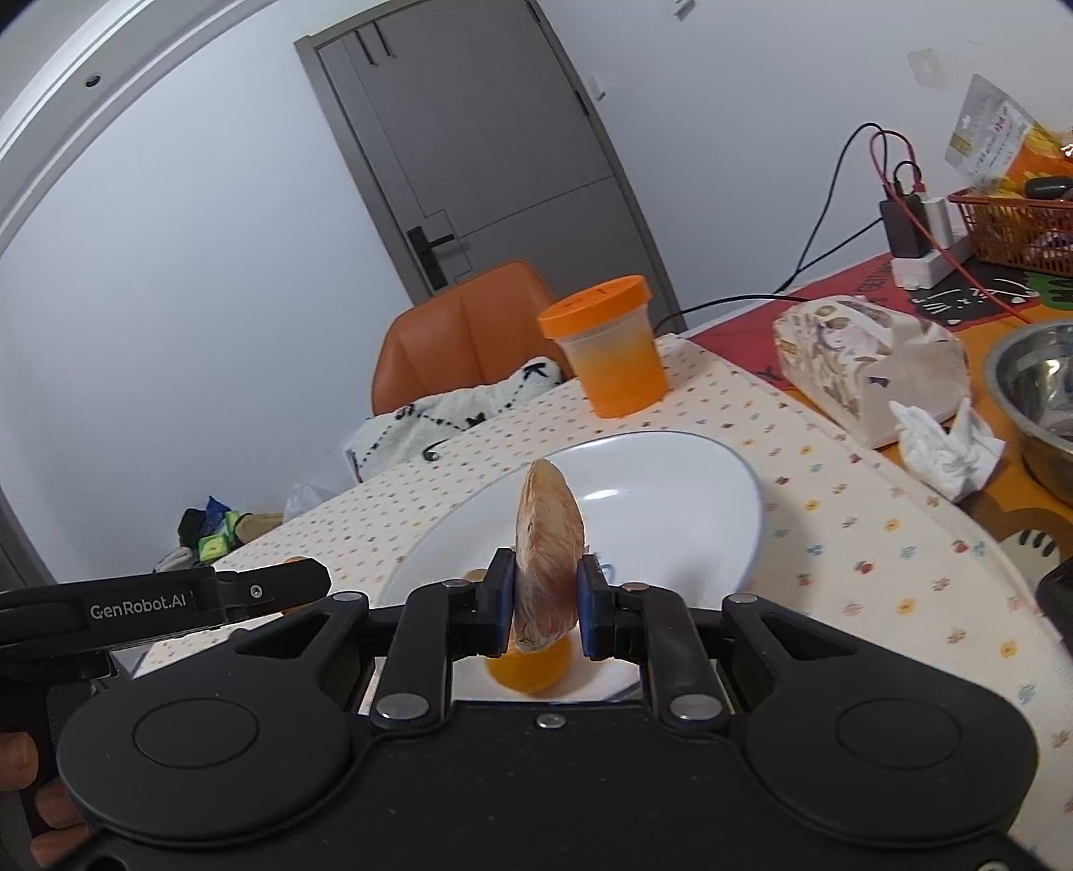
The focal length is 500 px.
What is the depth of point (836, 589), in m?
0.18
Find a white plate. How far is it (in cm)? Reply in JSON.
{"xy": [672, 509], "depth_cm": 26.2}
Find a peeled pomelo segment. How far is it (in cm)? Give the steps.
Location: (549, 533)
Edge pixels: (515, 555), (580, 557)
Size in pixels = sqrt((580 - 515)**2 + (557 - 555)**2) = 65 px
Actual size ~ 1.7 cm
Distance = focal length * actual size / size in pixels = 500 * 1.7 / 65 = 13.1 cm
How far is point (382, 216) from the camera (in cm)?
152.6
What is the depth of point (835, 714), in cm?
4.9
